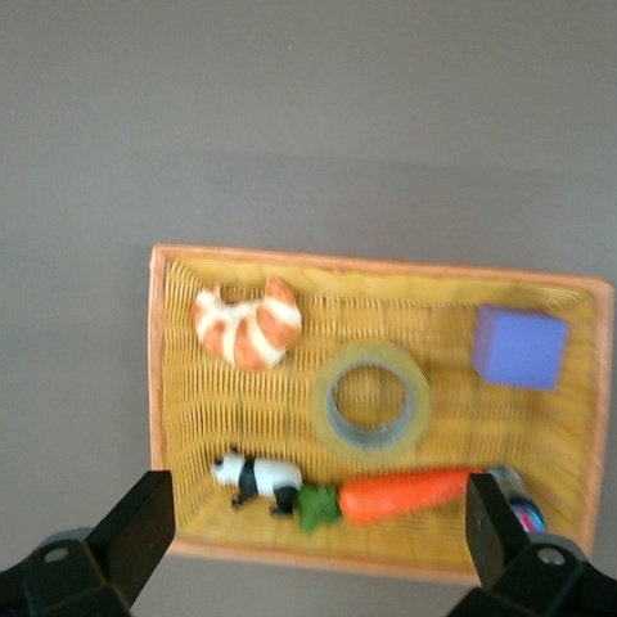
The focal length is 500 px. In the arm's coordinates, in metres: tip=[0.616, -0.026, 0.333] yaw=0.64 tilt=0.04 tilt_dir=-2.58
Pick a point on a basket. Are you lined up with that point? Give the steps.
Basket: at (208, 405)
Spot straight below the gripper: (353, 356)
Error right in the picture ~ -0.149 m
Error up in the picture ~ -0.056 m
Picture right, in the arm's axes = (cos(yaw), sin(yaw)) = (cos(0.64), sin(0.64)) = (0.802, 0.597)
Picture up, in the arm's axes = (-sin(yaw), cos(yaw)) = (-0.597, 0.802)
Move = error right * picture right + error up * picture up = -0.149 * (0.802, 0.597) + (-0.056) * (-0.597, 0.802) = (-0.086, -0.134) m
Target = tip + move = (0.616, -0.026) + (-0.086, -0.134) = (0.530, -0.160) m
Length of the move = sqrt((-0.086)**2 + (-0.134)**2) = 0.159 m
Lined up (within 0.02 m)? 0.159 >= 0.02, so no
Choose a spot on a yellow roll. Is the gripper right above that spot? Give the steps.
Yellow roll: at (345, 437)
Spot straight below the gripper: (353, 356)
Error right in the picture ~ -0.010 m
Error up in the picture ~ -0.076 m
Picture right, in the arm's axes = (cos(yaw), sin(yaw)) = (cos(0.64), sin(0.64)) = (0.802, 0.597)
Picture up, in the arm's axes = (-sin(yaw), cos(yaw)) = (-0.597, 0.802)
Move = error right * picture right + error up * picture up = -0.010 * (0.802, 0.597) + (-0.076) * (-0.597, 0.802) = (0.037, -0.067) m
Target = tip + move = (0.616, -0.026) + (0.037, -0.067) = (0.653, -0.093) m
Length of the move = sqrt(0.037**2 + (-0.067)**2) = 0.077 m
Lined up (within 0.02 m)? 0.077 >= 0.02, so no
